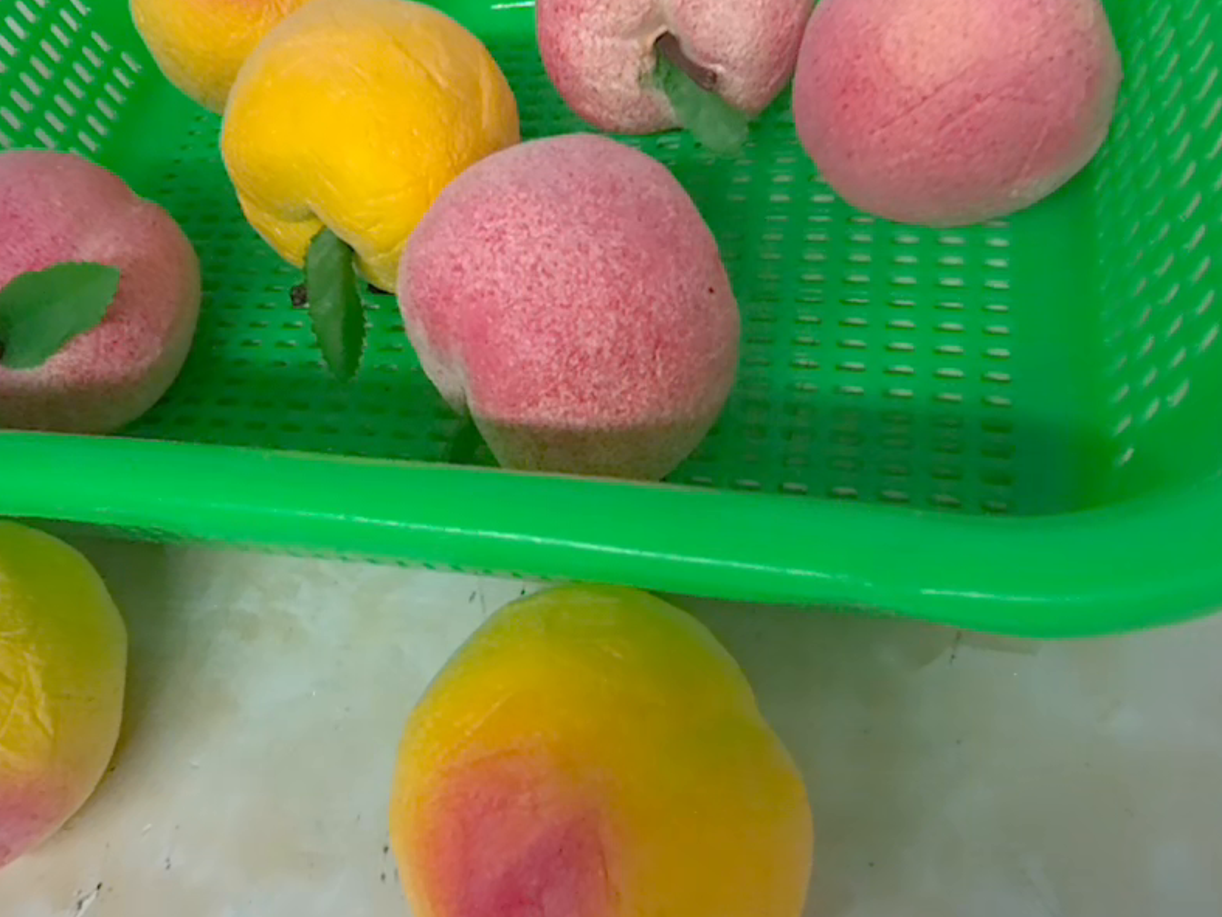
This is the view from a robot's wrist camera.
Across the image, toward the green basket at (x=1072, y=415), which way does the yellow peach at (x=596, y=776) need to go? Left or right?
right

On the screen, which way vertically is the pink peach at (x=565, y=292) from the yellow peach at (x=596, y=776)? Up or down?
up

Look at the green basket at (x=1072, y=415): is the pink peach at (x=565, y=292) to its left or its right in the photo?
left

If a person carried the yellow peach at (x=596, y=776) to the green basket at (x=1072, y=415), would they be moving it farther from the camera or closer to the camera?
farther

